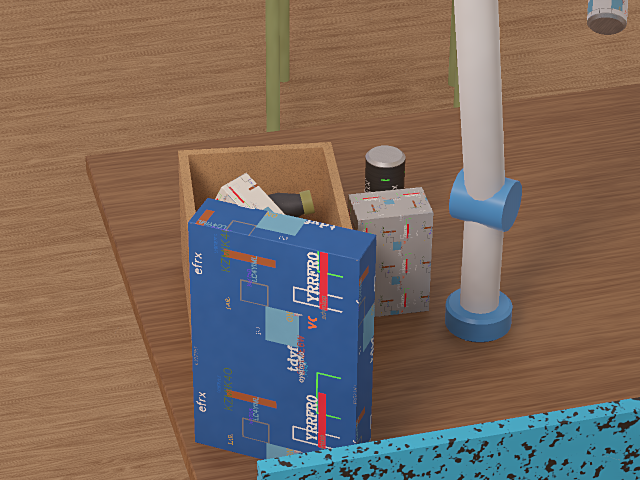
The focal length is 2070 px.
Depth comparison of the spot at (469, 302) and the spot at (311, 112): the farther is the spot at (311, 112).
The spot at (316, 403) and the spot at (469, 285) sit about 0.3 meters from each other.
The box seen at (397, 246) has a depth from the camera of 2.6 meters.
